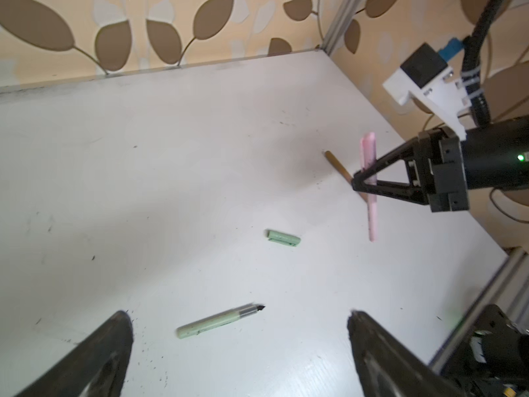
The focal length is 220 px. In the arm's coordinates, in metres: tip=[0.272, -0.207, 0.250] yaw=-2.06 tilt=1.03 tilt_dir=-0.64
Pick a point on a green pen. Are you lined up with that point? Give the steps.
Green pen: pixel (230, 316)
Where the gripper would land if it went straight down: (197, 337)
Offset right in the picture: about 0.043 m
Offset up in the picture: about 0.023 m
Picture right, in the arm's axes = (cos(yaw), sin(yaw)) = (cos(-2.06), sin(-2.06)) = (-0.470, -0.883)
Picture up, in the arm's axes = (-sin(yaw), cos(yaw)) = (0.883, -0.470)
Move = offset right * picture right + offset up * picture up = 0.043 * (-0.470, -0.883) + 0.023 * (0.883, -0.470) = (0.000, -0.049) m
Goal = tip + move = (0.272, -0.207) + (0.000, -0.049) = (0.272, -0.256) m
Length of the move = sqrt(0.000^2 + (-0.049)^2) = 0.049 m
Lined up (within 0.02 m)? 0.049 >= 0.02, so no
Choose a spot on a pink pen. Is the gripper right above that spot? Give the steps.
Pink pen: pixel (369, 144)
Where the gripper would land if it went straight down: (197, 337)
Offset right in the picture: about 0.173 m
Offset up in the picture: about 0.183 m
Picture right, in the arm's axes = (cos(yaw), sin(yaw)) = (cos(-2.06), sin(-2.06)) = (-0.470, -0.883)
Picture up, in the arm's axes = (-sin(yaw), cos(yaw)) = (0.883, -0.470)
Move = offset right * picture right + offset up * picture up = 0.173 * (-0.470, -0.883) + 0.183 * (0.883, -0.470) = (0.080, -0.239) m
Goal = tip + move = (0.272, -0.207) + (0.080, -0.239) = (0.352, -0.446) m
Length of the move = sqrt(0.080^2 + (-0.239)^2) = 0.252 m
Lined up (within 0.02 m)? 0.252 >= 0.02, so no
